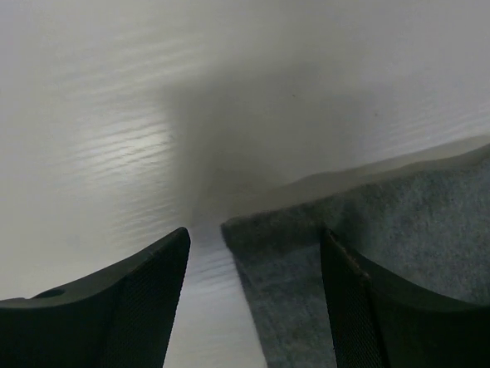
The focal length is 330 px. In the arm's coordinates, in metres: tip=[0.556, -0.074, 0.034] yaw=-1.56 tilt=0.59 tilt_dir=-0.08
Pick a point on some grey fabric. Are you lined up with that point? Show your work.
Grey fabric: pixel (449, 229)
Spot straight below the gripper: (252, 225)
Gap right in the image ≈ 0.103 m
Gap up in the image ≈ -0.006 m
Image right, in the arm's axes = (cos(yaw), sin(yaw)) = (cos(-1.56), sin(-1.56)) = (0.011, -1.000)
Image up, in the arm's axes = (-sin(yaw), cos(yaw)) = (1.000, 0.011)
Move = gap right · image right + gap up · image up = 0.103 · (0.011, -1.000) + (-0.006) · (1.000, 0.011) = (-0.005, -0.103) m
New position = tip + move = (0.556, -0.074) + (-0.005, -0.103) = (0.551, -0.177) m
Length of the move = √((-0.005)² + (-0.103)²) = 0.103 m
Lined up (within 0.02 m)? 0.103 ≥ 0.02, so no
